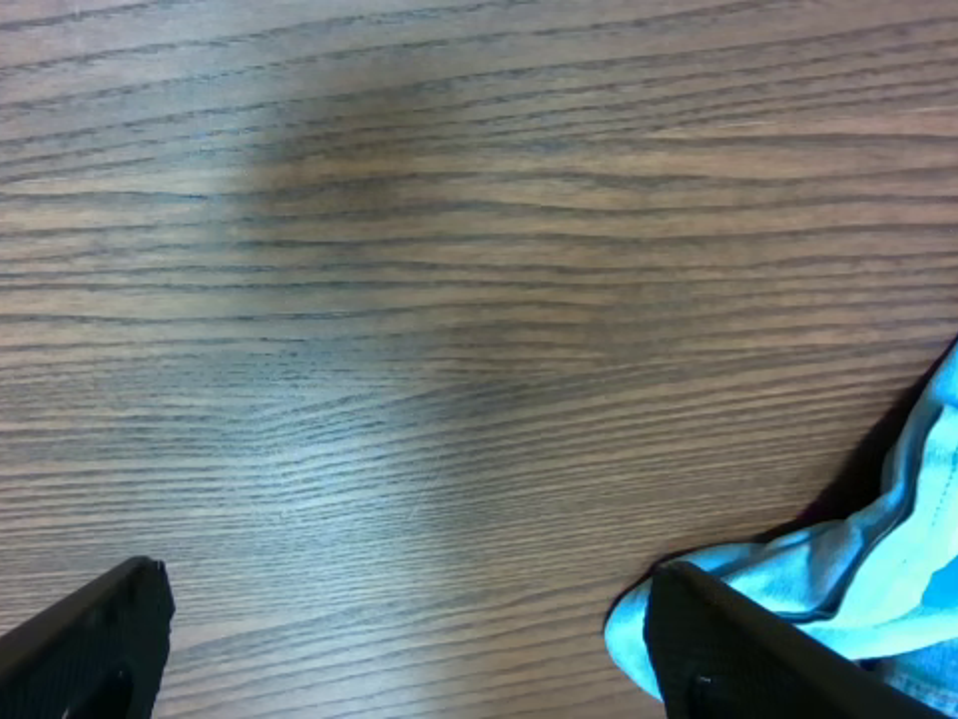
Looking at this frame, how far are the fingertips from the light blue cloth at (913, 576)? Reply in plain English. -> Around 20.8 centimetres, I'd say.
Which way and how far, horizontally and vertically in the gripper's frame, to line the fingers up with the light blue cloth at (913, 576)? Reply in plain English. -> Go 16.7 centimetres right and 8.3 centimetres down.
